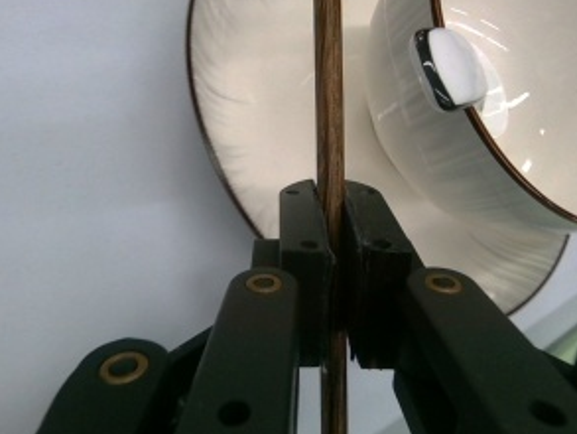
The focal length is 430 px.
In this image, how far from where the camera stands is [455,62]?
0.287 ft

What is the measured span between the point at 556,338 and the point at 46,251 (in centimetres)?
23.0

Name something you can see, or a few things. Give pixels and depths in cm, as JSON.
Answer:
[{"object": "plate", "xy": [251, 113], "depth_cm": 15.7}, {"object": "chopstick", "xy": [329, 83], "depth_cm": 9.7}]

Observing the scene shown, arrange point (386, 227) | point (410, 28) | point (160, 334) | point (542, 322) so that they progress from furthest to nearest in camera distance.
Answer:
point (542, 322) → point (160, 334) → point (410, 28) → point (386, 227)

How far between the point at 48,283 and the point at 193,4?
95 mm

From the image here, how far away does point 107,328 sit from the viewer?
13.2 cm

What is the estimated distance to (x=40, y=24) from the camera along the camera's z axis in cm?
14.0

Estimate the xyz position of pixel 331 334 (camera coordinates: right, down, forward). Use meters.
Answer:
(0.009, 0.024, 0.088)

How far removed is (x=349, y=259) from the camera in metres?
0.085

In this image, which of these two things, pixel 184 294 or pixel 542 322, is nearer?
pixel 184 294

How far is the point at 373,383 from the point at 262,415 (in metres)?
0.131

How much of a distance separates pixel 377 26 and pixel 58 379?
145mm

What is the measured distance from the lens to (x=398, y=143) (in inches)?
5.36

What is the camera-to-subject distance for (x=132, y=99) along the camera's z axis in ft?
0.485

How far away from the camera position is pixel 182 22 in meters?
0.161

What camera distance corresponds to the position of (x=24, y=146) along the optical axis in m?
0.131

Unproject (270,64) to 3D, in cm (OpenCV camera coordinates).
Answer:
(-0.7, -5.9, 16.5)

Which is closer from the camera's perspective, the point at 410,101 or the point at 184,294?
the point at 410,101
